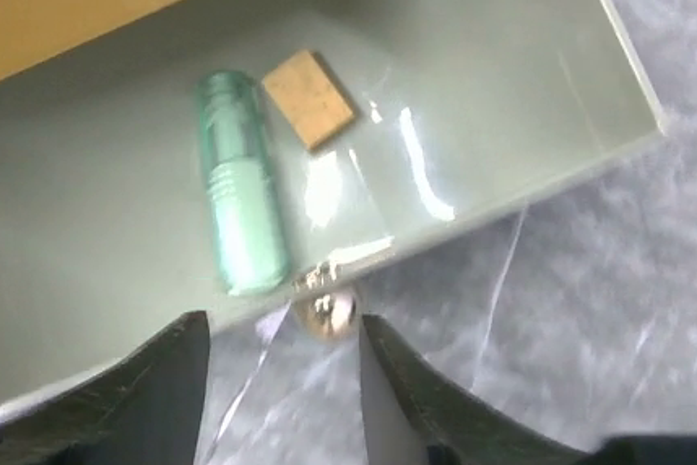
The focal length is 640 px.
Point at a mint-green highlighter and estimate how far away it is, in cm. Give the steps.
Position in the image: (234, 160)
Edge pixels: (219, 71), (258, 291)
Span in pixels = √((258 − 219)² + (291 − 71)²) = 223 px
Real span ≈ 8.6 cm
Depth = focal length × real span ÷ span in pixels = 640 × 8.6 ÷ 223 = 24.7 cm
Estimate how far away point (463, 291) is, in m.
0.27
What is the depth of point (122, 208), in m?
0.25
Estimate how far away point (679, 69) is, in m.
0.28
